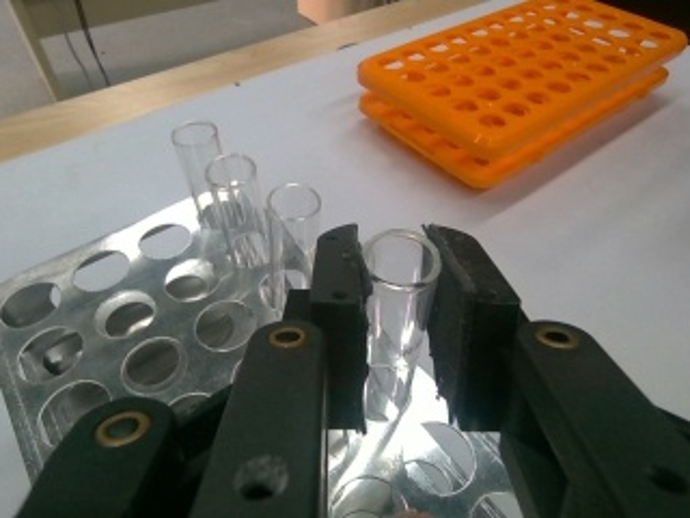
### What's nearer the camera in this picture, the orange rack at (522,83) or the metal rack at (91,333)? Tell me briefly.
Pretty sure it's the metal rack.

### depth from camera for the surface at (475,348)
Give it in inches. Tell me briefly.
Depth: 3.2 inches.

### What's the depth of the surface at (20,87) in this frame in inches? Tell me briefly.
69.6 inches, roughly.

